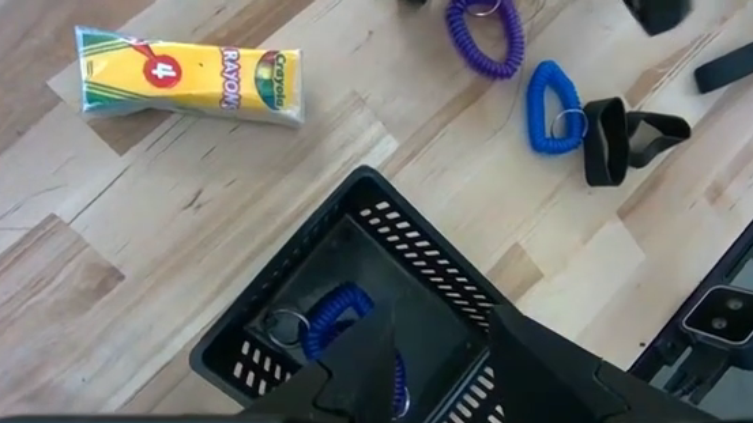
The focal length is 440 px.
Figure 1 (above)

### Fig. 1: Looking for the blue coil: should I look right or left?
right

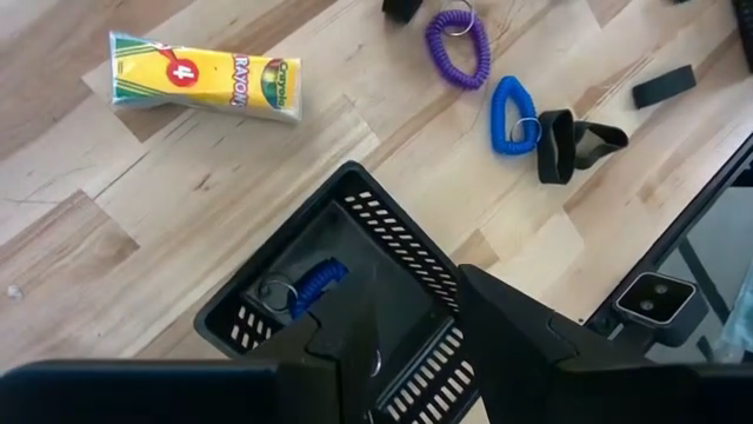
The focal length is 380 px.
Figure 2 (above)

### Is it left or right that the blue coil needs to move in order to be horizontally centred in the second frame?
left

